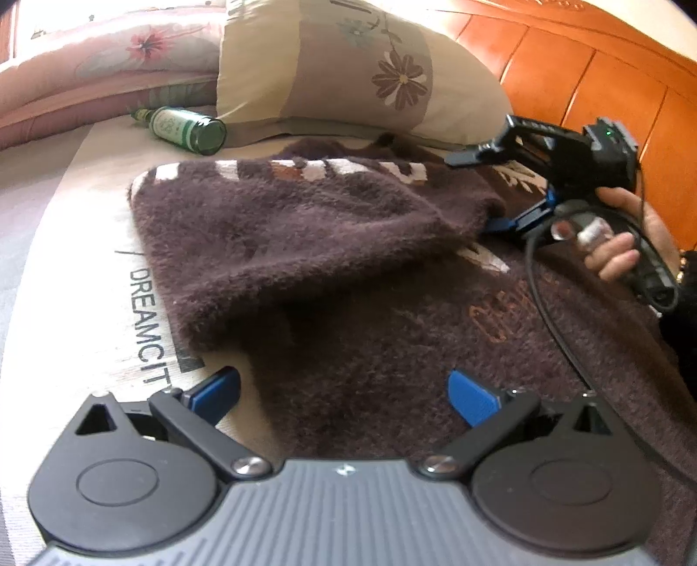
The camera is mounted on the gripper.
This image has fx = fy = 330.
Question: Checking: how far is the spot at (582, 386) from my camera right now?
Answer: 17.6 cm

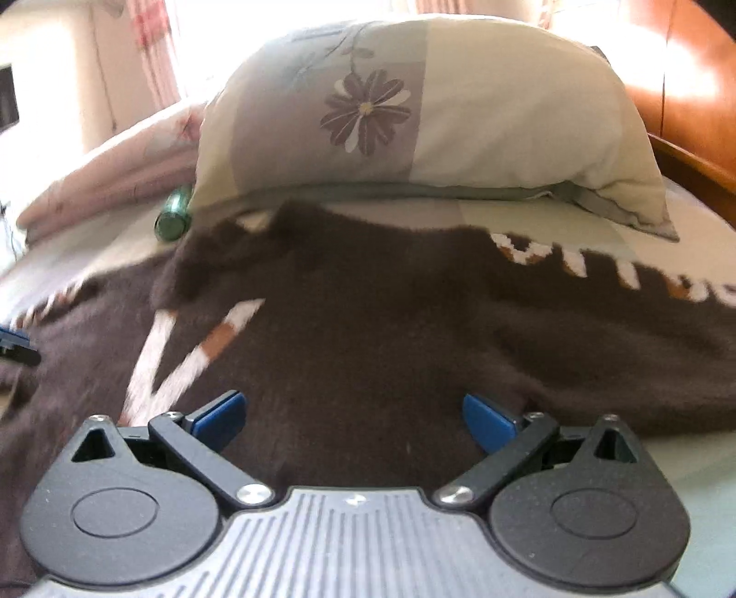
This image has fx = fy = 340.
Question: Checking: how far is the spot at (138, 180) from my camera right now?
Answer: 67.7 cm

